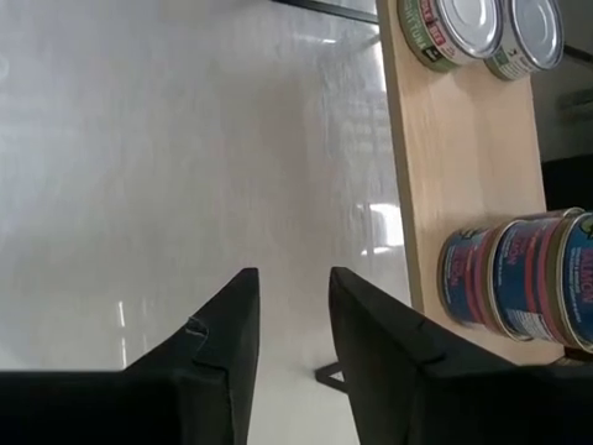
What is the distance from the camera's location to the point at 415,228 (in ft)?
0.99

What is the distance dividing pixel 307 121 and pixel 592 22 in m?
3.59

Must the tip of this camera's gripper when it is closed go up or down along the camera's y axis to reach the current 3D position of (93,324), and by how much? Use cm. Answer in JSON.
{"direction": "down", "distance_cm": 6.3}

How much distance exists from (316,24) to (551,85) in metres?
2.74

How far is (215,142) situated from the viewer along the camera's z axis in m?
0.38

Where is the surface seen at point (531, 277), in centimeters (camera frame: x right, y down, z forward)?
(14.2, 3.3, 25.4)

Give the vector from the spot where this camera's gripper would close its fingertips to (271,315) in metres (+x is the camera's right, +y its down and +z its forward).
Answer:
(-0.028, 0.075, 0.292)

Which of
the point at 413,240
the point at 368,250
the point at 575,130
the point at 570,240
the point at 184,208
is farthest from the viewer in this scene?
the point at 575,130

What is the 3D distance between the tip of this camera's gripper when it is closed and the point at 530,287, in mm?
202

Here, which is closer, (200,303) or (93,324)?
(93,324)

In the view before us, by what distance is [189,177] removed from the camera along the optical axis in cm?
36.2

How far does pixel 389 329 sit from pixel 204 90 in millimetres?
352

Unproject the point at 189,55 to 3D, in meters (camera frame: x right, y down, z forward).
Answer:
(-0.100, -0.157, 0.369)

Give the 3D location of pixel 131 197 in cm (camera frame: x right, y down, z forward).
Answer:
(-14.0, -2.2, 33.0)

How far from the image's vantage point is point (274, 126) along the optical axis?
41.9cm

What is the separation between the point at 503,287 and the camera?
269 mm

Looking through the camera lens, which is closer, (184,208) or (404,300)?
(184,208)

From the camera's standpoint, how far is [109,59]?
1.073 ft

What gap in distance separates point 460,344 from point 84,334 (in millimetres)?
311

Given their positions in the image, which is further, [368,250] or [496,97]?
[368,250]

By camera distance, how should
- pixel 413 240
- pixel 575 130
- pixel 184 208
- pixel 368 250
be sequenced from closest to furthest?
pixel 413 240, pixel 184 208, pixel 368 250, pixel 575 130

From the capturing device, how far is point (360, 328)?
0.274 feet

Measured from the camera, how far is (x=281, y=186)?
1.374 ft

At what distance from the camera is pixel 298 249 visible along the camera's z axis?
42.6 centimetres

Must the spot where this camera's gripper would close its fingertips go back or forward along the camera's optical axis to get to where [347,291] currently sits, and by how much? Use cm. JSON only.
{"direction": "back", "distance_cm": 1.9}

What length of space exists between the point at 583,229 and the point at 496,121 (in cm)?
16.1
